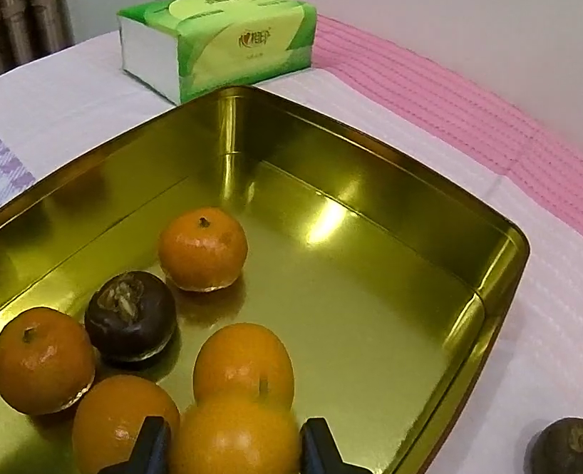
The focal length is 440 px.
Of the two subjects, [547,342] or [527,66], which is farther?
[527,66]

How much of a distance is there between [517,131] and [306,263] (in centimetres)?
28.0

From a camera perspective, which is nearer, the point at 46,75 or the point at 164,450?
the point at 164,450

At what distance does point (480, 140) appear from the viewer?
341 mm

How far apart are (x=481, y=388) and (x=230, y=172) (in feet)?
0.605

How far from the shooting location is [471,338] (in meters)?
0.200

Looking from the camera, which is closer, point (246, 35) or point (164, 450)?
point (164, 450)

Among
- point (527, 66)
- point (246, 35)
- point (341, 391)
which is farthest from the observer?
point (527, 66)

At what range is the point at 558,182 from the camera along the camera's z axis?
32.2cm

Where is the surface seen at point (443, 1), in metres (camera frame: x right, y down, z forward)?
(0.168, -0.256, 0.398)

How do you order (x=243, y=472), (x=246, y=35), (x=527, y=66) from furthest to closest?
(x=527, y=66), (x=246, y=35), (x=243, y=472)

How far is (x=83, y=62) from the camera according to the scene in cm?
37.0

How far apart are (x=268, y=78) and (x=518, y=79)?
0.838 feet

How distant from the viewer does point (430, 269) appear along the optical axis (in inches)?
9.08

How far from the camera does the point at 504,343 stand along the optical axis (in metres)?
0.203

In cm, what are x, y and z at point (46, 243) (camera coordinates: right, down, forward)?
(-11.5, 0.0, 18.3)

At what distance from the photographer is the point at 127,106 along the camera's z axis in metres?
0.311

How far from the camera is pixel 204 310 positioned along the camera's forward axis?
0.195 meters

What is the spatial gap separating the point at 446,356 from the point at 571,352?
8.9 centimetres

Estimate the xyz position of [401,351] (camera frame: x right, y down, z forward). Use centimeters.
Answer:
(5.2, 5.2, 19.4)

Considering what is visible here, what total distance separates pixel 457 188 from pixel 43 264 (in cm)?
20.3

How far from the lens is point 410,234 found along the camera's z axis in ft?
0.768

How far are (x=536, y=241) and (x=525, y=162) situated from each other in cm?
10.1
